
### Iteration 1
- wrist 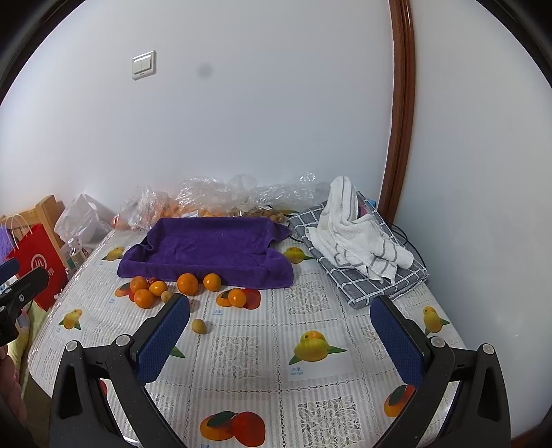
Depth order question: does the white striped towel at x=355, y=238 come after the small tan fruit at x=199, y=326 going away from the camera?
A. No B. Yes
B. Yes

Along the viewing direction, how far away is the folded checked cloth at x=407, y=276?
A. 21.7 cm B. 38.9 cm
B. 38.9 cm

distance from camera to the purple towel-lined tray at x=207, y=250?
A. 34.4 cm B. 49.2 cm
B. 49.2 cm


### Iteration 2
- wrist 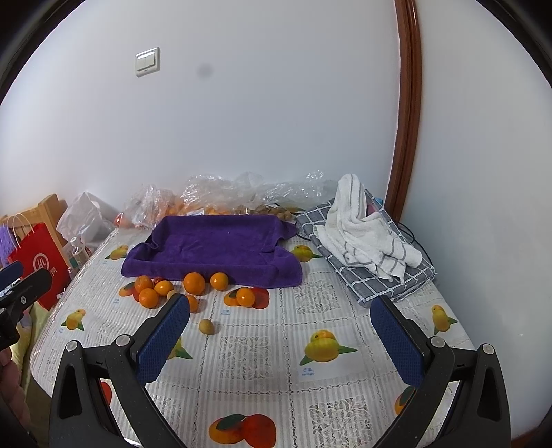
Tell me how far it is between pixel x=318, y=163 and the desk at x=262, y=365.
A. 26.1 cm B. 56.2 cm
B. 56.2 cm

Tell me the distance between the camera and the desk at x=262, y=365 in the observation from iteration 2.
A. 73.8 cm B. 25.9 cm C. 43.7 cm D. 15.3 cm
B. 25.9 cm


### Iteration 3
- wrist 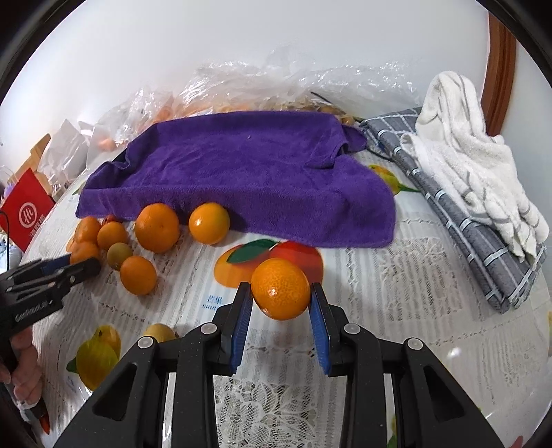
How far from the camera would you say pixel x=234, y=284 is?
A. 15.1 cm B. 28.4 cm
A. 15.1 cm

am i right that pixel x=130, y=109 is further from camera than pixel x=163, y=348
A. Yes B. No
A. Yes

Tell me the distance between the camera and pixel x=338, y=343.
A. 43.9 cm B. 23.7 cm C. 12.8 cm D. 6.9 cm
D. 6.9 cm


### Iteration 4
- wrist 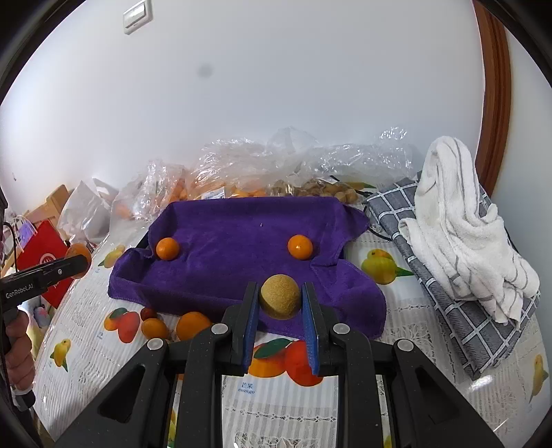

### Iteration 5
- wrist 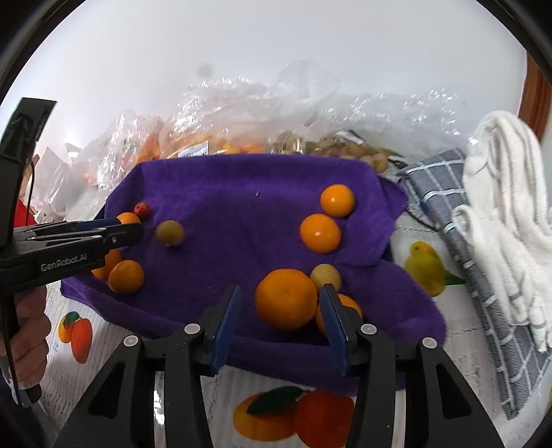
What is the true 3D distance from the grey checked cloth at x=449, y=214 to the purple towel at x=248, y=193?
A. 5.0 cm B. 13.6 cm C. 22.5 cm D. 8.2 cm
C. 22.5 cm

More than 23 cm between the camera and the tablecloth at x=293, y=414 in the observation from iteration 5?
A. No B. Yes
A. No

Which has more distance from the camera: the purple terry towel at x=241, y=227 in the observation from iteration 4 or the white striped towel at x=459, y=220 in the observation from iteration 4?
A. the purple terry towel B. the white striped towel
A. the purple terry towel

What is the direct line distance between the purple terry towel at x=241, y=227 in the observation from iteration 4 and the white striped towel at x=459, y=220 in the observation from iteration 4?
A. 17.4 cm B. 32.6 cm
B. 32.6 cm

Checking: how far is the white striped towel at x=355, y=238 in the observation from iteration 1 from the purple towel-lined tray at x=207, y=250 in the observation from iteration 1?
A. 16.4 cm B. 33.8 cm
B. 33.8 cm

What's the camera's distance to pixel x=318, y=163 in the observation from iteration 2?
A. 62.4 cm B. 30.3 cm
A. 62.4 cm

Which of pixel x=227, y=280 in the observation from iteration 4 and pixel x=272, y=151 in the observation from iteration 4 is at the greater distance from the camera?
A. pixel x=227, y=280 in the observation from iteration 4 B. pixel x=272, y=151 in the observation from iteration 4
B. pixel x=272, y=151 in the observation from iteration 4

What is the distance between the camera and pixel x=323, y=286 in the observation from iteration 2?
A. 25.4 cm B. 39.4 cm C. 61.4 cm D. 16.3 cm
B. 39.4 cm

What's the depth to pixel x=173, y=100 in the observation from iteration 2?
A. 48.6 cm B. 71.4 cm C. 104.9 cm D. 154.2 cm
A. 48.6 cm

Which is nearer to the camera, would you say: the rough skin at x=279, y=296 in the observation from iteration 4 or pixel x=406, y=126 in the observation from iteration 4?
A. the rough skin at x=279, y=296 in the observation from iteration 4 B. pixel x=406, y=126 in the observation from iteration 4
A. the rough skin at x=279, y=296 in the observation from iteration 4

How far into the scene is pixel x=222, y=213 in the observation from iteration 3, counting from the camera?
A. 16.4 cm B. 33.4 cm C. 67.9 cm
A. 16.4 cm

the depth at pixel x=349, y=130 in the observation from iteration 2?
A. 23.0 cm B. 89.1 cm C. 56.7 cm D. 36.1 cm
C. 56.7 cm

